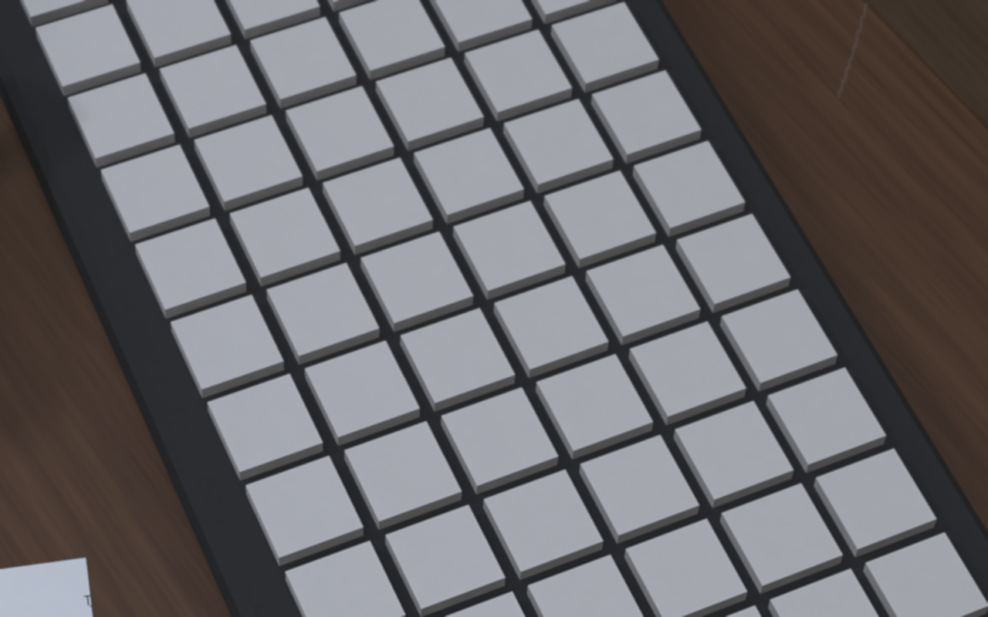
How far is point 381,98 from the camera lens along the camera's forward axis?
57.3cm

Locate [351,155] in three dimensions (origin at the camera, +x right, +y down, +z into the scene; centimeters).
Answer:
(-2.7, -3.0, 56.2)

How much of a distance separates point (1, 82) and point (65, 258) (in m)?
0.039

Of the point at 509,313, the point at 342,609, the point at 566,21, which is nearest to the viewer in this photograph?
the point at 342,609

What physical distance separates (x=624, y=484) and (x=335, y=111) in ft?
0.326

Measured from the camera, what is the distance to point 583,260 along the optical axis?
21.70 inches

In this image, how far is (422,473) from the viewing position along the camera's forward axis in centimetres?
52.2

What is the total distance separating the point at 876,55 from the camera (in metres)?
0.603

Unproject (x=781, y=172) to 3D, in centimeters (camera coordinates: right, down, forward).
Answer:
(5.8, -2.7, 58.5)

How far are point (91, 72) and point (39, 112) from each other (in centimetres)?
1.3

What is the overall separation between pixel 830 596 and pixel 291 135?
141 millimetres

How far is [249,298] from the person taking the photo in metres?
0.542

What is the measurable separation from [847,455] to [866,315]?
44 millimetres

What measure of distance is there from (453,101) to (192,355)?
0.253ft

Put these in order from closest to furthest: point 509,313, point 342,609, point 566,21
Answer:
point 342,609 < point 509,313 < point 566,21

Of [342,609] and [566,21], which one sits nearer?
[342,609]

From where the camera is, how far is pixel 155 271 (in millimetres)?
545

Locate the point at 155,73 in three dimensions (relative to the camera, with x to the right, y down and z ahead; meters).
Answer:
(-0.067, -0.046, 0.575)

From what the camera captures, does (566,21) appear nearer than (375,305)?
No

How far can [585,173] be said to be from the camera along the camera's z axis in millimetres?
564

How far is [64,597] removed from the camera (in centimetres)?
52.4

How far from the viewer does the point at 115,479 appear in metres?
0.539

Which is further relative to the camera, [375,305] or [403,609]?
[375,305]
